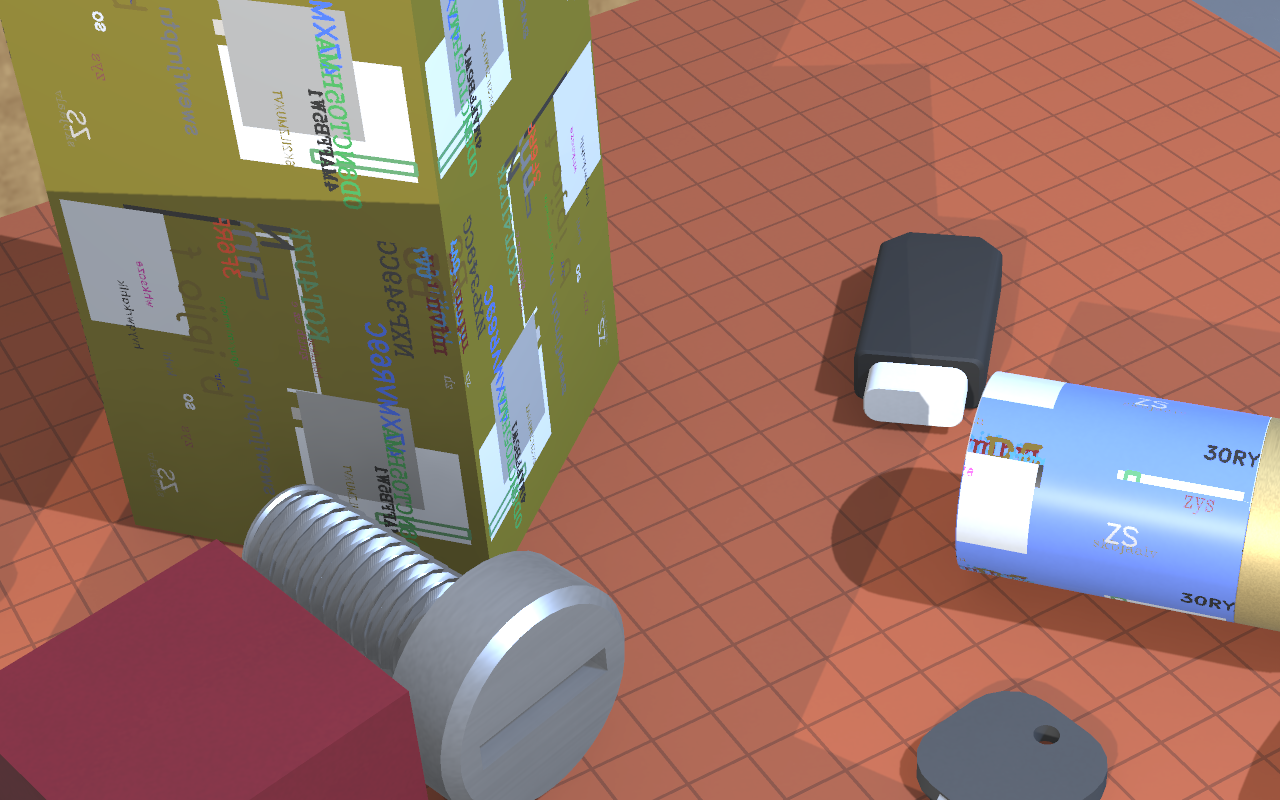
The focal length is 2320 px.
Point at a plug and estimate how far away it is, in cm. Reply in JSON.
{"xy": [928, 328], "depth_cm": 41.8}
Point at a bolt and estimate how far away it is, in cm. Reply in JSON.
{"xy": [458, 648], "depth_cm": 32.8}
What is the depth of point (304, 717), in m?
0.307
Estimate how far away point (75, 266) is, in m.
0.371
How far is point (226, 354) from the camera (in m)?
0.372
